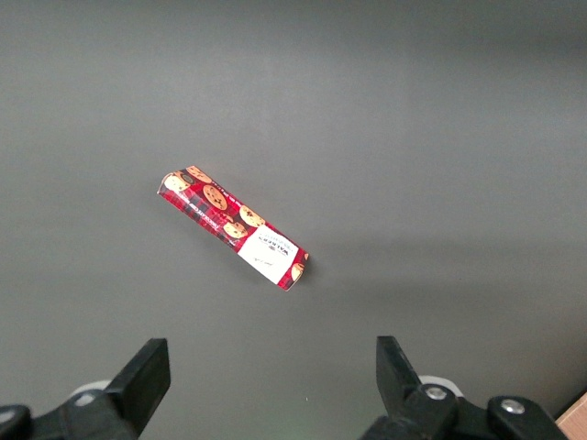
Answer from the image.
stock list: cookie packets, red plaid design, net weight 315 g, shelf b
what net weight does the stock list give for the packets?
the listed net weight is 315 g.
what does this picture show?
a red plaid packet with cookies printed on it and a white label lies on a grey surface, with two black gripper fingers below it.
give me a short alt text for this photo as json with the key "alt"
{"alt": "a red plaid cookie packet on a plain grey surface, with black gripper fingers at the bottom edge"}
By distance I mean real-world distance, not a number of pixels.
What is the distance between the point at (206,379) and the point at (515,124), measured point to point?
about 65.9cm
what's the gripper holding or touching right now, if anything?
nothing, it's empty
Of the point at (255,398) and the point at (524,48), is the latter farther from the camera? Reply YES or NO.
NO
